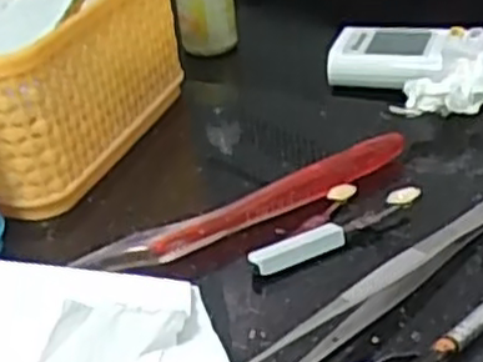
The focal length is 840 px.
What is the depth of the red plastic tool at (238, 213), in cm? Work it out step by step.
Opposite edges: (77, 268), (404, 138)
True size across the line of sight ≈ 12.5 cm
Size in the image = √((404 − 77)² + (268 − 138)²) = 352 px
Depth = focal length × true size / size in the image = 840 × 12.5 / 352 = 29.8 cm
